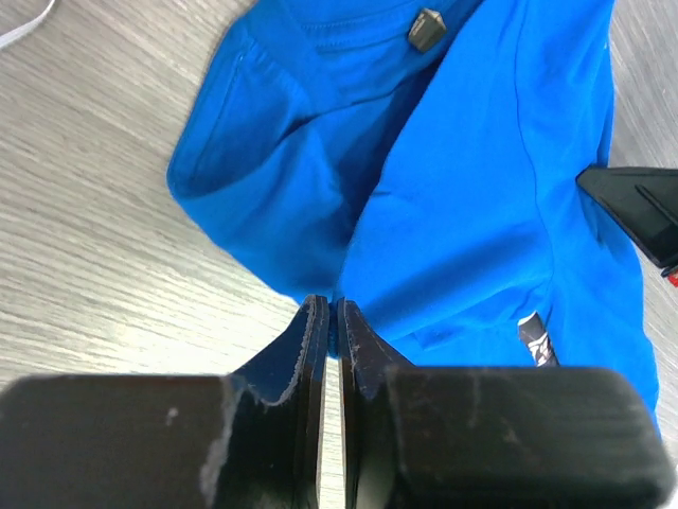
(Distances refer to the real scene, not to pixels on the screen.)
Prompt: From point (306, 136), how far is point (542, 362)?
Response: 291 millimeters

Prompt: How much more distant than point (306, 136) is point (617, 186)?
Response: 108 millimeters

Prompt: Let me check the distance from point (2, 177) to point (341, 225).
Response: 125 millimeters

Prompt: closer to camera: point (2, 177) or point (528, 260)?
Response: point (2, 177)

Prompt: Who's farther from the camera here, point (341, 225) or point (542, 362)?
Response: point (542, 362)

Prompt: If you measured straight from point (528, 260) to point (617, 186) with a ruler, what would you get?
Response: 89 millimeters

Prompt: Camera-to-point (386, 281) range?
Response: 205 millimeters

